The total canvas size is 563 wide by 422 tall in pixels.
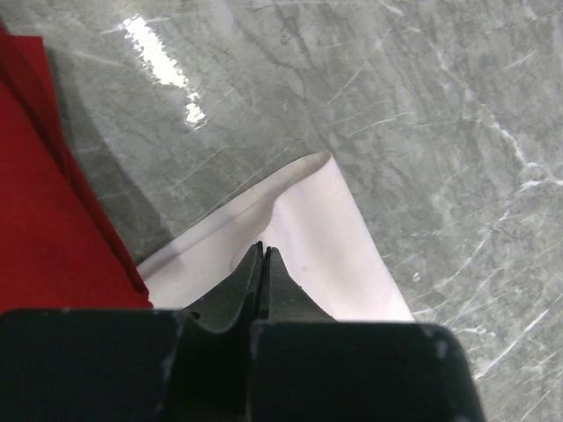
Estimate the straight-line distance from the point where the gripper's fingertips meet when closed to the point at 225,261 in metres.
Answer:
0.059

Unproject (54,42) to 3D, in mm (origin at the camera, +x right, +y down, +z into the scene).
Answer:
(-98, -74, 148)

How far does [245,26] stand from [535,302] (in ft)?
1.114

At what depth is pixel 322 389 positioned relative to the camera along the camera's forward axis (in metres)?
0.030

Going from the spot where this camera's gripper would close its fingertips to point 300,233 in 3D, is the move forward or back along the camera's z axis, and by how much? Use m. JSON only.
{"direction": "forward", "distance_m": 0.065}

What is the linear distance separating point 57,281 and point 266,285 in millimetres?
86

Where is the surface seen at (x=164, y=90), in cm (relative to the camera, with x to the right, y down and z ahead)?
(-5.7, -6.0, 16.7)

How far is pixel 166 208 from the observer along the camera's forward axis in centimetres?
18.3

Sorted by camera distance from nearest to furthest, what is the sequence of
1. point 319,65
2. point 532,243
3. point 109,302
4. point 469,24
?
1. point 109,302
2. point 319,65
3. point 469,24
4. point 532,243

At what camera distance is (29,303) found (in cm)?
12.8

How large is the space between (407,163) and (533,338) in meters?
0.246

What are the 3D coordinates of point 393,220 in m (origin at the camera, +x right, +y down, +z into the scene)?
(0.077, 0.005, 0.234)

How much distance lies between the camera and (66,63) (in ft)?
0.496

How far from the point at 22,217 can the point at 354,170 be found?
0.168 meters

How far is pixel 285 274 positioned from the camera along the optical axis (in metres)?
0.109

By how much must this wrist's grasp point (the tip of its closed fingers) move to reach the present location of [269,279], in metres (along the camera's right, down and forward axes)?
(0.003, 0.002, -0.046)

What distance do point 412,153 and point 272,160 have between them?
0.314 ft

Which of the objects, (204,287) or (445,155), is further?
(445,155)

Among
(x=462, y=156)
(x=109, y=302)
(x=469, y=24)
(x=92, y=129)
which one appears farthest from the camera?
(x=462, y=156)

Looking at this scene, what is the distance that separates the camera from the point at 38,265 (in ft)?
0.414

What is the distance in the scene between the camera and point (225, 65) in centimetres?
17.3

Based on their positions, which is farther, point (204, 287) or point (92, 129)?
point (204, 287)

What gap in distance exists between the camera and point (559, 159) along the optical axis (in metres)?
0.273

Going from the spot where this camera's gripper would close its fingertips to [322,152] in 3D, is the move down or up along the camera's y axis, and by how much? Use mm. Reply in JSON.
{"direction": "up", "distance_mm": 53}

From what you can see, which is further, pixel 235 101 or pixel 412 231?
pixel 412 231

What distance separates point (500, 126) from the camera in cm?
24.2

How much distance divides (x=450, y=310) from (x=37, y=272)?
0.922ft
